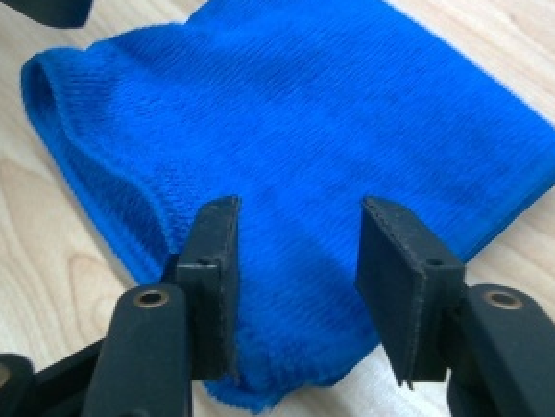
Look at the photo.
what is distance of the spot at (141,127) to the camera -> Around 153 millimetres.
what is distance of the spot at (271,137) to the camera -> Around 153 millimetres.
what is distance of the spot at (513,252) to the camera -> Around 148 millimetres.
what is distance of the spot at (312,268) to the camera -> Around 116 millimetres.
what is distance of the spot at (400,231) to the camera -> Around 80 millimetres.
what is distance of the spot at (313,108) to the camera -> Around 157 millimetres.
